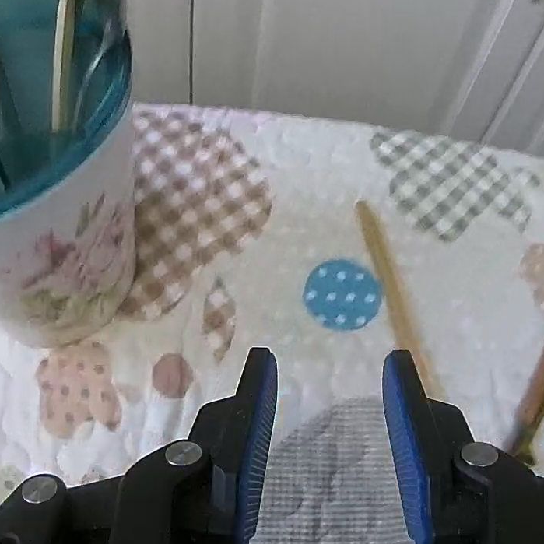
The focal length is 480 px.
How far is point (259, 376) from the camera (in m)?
0.11
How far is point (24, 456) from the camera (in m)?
0.17
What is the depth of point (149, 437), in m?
0.19
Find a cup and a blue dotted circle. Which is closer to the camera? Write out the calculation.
Cup: pixel (41, 254), depth: about 13.9 cm
Blue dotted circle: pixel (339, 293), depth: about 25.1 cm
Comparison: 13.9 < 25.1
Closer: cup
